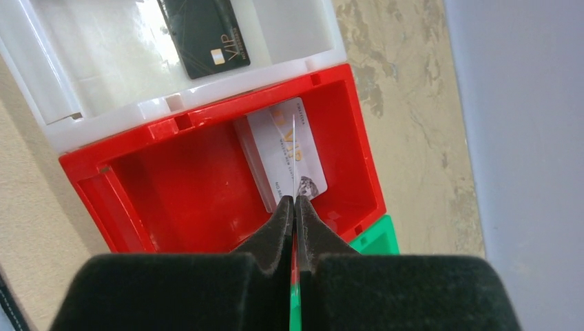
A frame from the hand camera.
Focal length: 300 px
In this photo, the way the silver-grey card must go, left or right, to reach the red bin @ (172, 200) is left.
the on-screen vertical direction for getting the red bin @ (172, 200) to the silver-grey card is up
